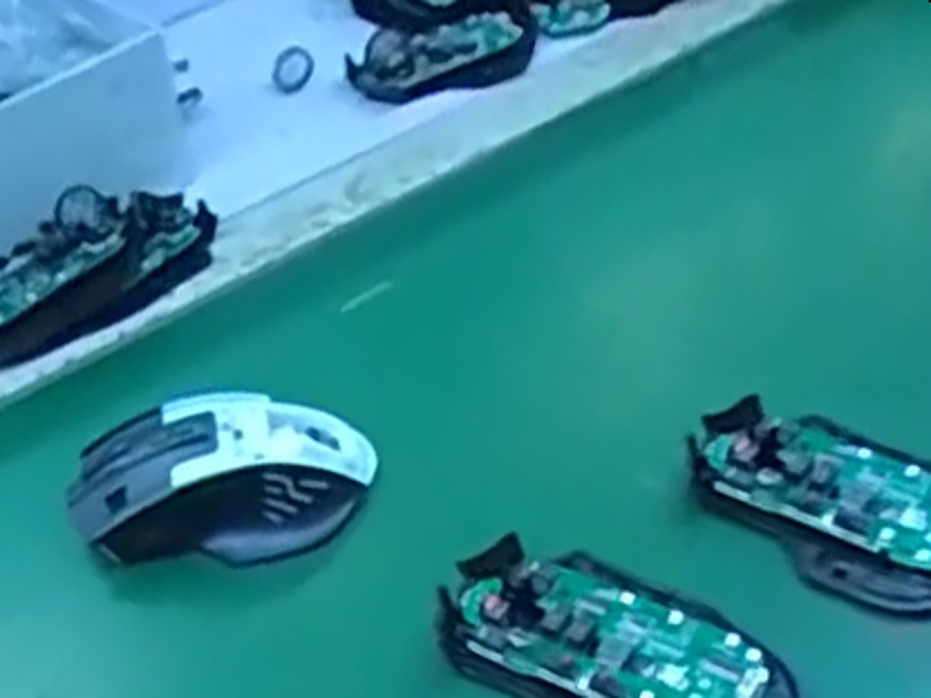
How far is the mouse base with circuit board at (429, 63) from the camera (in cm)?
76.2
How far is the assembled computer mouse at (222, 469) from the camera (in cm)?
49.5
